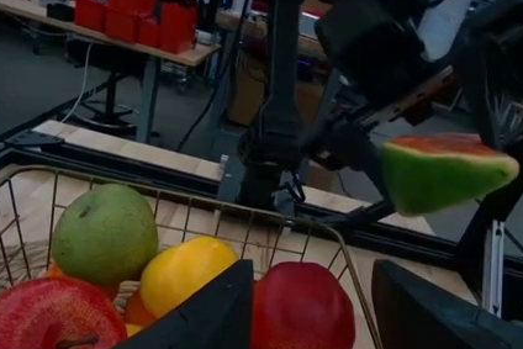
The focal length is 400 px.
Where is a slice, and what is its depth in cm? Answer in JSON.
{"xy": [444, 169], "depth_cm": 20.5}
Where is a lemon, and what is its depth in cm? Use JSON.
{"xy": [184, 268], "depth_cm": 27.6}
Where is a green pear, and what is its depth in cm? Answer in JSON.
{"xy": [104, 239], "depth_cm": 27.9}
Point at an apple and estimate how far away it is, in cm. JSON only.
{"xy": [52, 316], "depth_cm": 19.6}
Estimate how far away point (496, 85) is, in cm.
27.2
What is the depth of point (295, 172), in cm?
61.6
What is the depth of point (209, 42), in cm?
249.6
